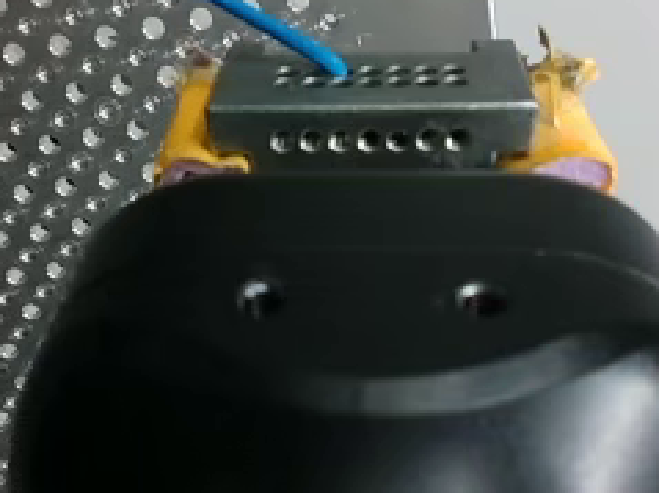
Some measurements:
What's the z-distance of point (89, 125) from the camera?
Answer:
It's about 35.9 cm away.
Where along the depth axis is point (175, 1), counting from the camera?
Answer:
It's roughly 33.3 cm from the lens.
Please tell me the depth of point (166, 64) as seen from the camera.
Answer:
Somewhere near 34.4 cm.
